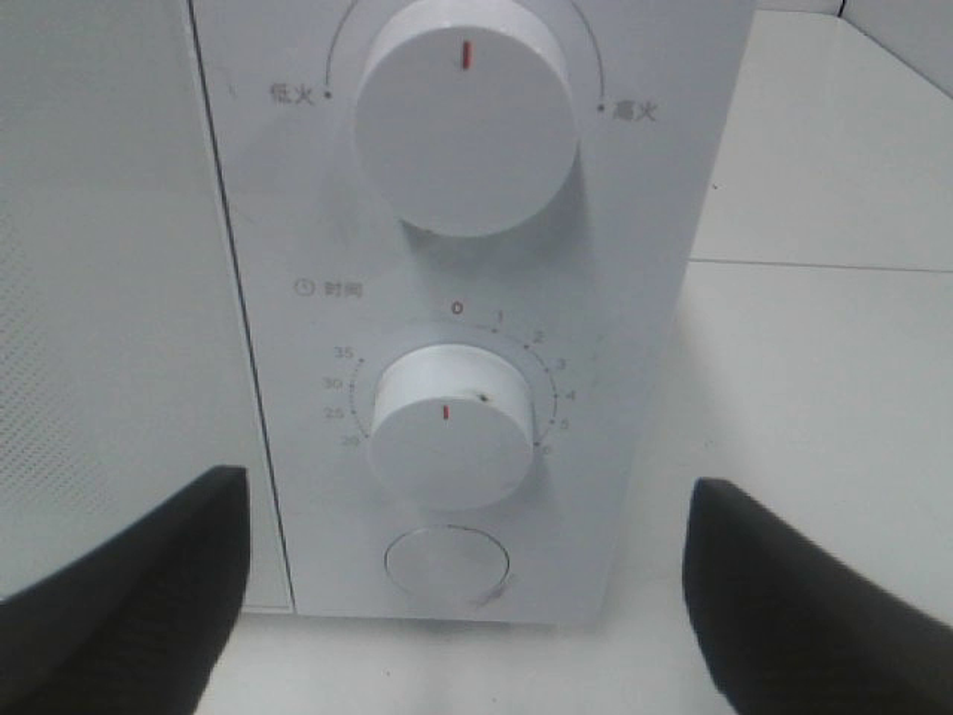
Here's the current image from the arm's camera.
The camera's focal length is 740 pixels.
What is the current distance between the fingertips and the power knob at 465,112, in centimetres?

Around 6.6 centimetres, I'd say.

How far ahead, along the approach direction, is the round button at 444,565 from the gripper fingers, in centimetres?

Close to 7.3 centimetres.

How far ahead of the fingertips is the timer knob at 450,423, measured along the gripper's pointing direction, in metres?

The timer knob at 450,423: 0.039 metres.

